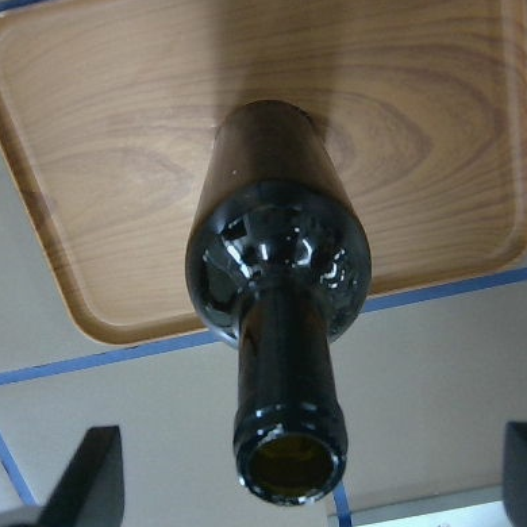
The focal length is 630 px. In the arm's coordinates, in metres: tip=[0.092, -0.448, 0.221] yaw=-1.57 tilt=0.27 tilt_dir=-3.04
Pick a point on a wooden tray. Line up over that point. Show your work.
Wooden tray: pixel (384, 24)
Going straight down, the gripper lands at: (309, 440)
Offset right in the picture ≈ 0.066 m
Offset up in the picture ≈ 0.079 m
Picture right, in the arm's axes = (cos(yaw), sin(yaw)) = (cos(-1.57), sin(-1.57)) = (0.001, -1.000)
Picture up, in the arm's axes = (-sin(yaw), cos(yaw)) = (1.000, 0.001)
Move = offset right · picture right + offset up · picture up = 0.066 · (0.001, -1.000) + 0.079 · (1.000, 0.001) = (0.079, -0.066) m
New position = tip + move = (0.092, -0.448) + (0.079, -0.066) = (0.171, -0.514) m
Distance to move = √(0.079² + (-0.066)²) = 0.103 m
Lined up before the move (within 0.02 m)? 0.103 ≥ 0.02, so no
